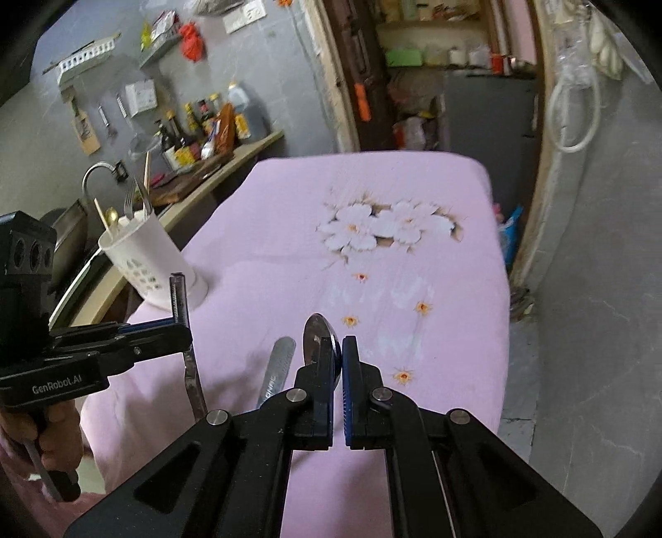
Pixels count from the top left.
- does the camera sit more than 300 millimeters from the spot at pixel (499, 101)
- yes
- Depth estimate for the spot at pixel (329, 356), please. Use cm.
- Its depth is about 10.3 centimeters.
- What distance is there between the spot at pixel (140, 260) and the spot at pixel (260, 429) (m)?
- Approximately 0.273 meters.
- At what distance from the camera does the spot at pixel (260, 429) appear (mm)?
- 61 millimeters, roughly.
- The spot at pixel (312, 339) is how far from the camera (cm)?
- Around 13.2 centimeters.
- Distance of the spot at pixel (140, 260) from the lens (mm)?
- Somewhere near 233 millimeters.
